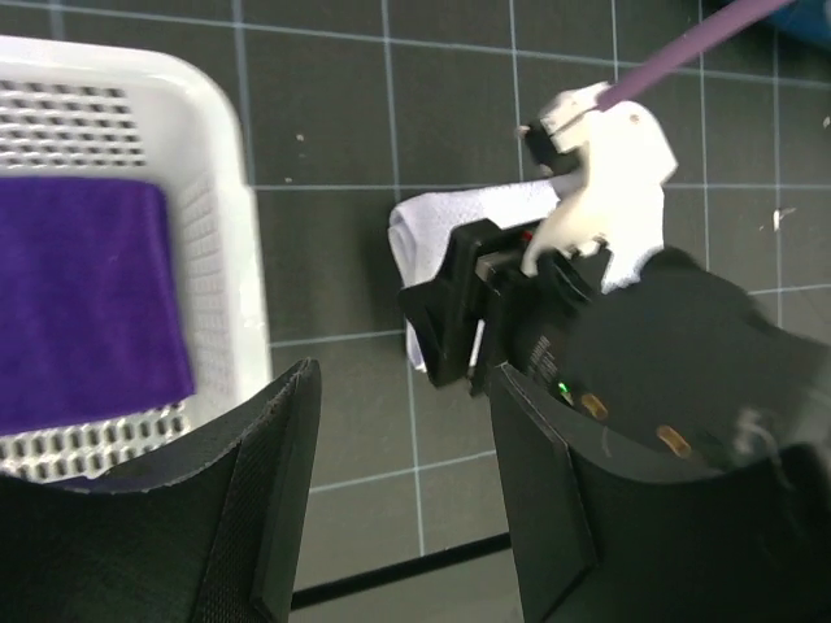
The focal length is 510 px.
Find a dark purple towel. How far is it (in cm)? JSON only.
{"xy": [94, 351], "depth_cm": 29.3}
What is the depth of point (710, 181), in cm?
49.5
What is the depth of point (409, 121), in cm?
38.3
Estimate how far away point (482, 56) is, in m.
0.402
